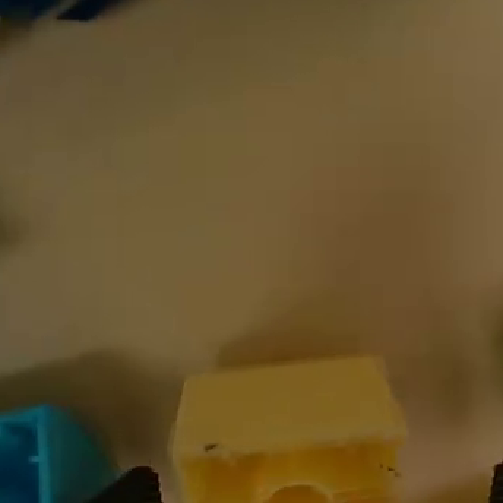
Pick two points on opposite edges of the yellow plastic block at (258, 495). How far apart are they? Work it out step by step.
True span ≈ 3.2 cm
Opposite edges: (183, 495), (396, 495)
Apparent span = 396 − 183 = 213 px
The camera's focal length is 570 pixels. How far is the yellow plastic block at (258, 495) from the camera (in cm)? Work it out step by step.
Distance from the camera = focal length × true span ÷ apparent span = 570 × 3.2 ÷ 213 = 8.6 cm
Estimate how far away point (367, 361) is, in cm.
9.8
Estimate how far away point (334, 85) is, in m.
0.083
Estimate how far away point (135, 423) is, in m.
0.104
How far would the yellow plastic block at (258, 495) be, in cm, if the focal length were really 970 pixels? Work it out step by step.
Distance from the camera = focal length × true span ÷ apparent span = 970 × 3.2 ÷ 213 = 14.6 cm
